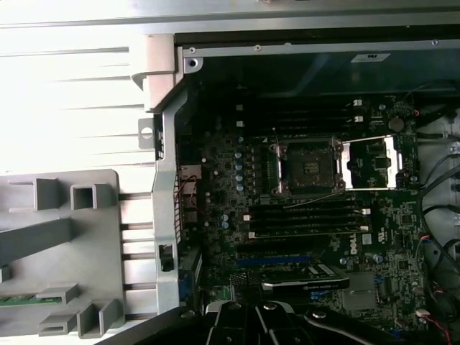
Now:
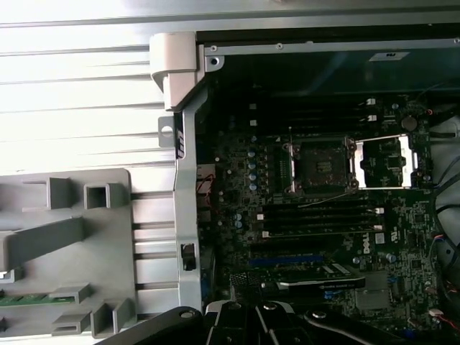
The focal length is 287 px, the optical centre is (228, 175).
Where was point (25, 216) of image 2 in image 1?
[13, 217]
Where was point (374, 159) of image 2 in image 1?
[361, 159]
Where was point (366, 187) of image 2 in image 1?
[353, 188]
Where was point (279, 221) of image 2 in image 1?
[265, 222]
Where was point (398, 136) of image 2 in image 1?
[384, 137]
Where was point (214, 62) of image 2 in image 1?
[193, 63]
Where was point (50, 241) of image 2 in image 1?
[35, 241]
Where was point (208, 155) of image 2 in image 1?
[194, 156]
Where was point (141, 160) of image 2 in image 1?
[129, 161]
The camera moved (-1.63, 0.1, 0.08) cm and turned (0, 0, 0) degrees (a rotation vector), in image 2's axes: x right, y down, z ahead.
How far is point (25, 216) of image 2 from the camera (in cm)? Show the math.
Same point in image 1: (13, 217)
Lens distortion: small
With the camera's turn undone = (13, 217) rotated by (0, 0, 0) degrees = (13, 217)
Parallax in x = 13 − 25 = -12 px
Pixels from centre = 13 − 228 = -215 px
Depth = (focal length × move right − pixels from centre × move ahead) / parallax = (287 × (-1.63) − (-215) × 0.08) / (-12) = (-467.81 − (-17.2)) / (-12) = -450.61 / (-12) = 37.6 cm
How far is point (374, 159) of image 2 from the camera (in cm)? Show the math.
Same point in image 1: (361, 159)
Lens distortion: small
With the camera's turn undone = (361, 159) rotated by (0, 0, 0) degrees = (361, 159)
Parallax in x = 361 − 374 = -13 px
Pixels from centre = 361 − 228 = 133 px
Depth = (focal length × move right − pixels from centre × move ahead) / parallax = (287 × (-1.63) − 133 × 0.08) / (-13) = (-467.81 − 10.64) / (-13) = -478.45 / (-13) = 36.8 cm
